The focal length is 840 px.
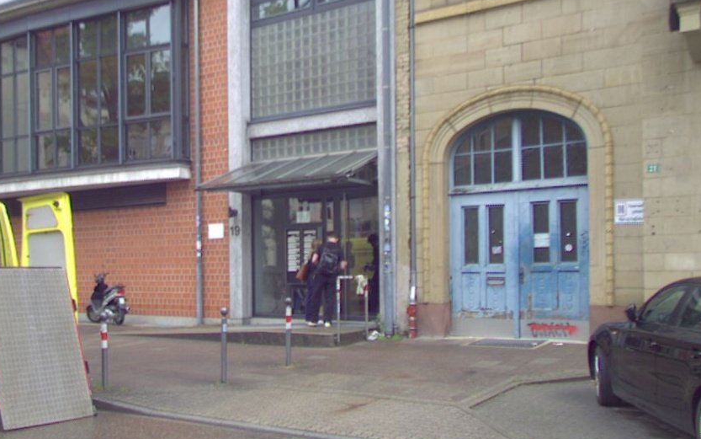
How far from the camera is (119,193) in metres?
18.7

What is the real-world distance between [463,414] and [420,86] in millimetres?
7620

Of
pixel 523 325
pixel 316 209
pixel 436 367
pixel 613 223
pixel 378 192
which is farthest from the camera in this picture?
pixel 316 209

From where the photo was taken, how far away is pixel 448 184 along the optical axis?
15004mm

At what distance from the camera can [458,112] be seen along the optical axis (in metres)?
14.8

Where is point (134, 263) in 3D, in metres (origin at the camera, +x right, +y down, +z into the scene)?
(-4.84, 0.94, 18.35)

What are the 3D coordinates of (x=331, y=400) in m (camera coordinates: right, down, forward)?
(-0.22, 1.96, 9.38)

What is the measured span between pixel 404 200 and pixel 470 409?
6611mm

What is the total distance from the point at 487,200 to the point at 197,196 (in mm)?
6000

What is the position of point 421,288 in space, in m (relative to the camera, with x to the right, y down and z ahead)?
(1.17, 1.17, 14.96)

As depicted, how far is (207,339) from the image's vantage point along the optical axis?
581 inches

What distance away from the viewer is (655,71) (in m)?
13.0

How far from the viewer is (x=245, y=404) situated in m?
9.35

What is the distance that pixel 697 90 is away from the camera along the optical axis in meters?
12.7

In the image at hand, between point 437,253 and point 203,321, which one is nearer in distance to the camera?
point 437,253

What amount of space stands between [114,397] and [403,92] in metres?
7.96

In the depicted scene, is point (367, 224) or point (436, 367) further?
point (367, 224)

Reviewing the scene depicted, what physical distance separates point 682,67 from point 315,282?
638 cm

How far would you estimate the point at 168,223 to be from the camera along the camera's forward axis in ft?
58.6

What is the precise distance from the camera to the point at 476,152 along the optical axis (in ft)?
56.0

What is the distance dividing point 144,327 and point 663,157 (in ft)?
34.7

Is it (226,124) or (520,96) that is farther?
(226,124)

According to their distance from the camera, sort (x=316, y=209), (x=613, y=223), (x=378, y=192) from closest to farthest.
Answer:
(x=613, y=223) < (x=378, y=192) < (x=316, y=209)
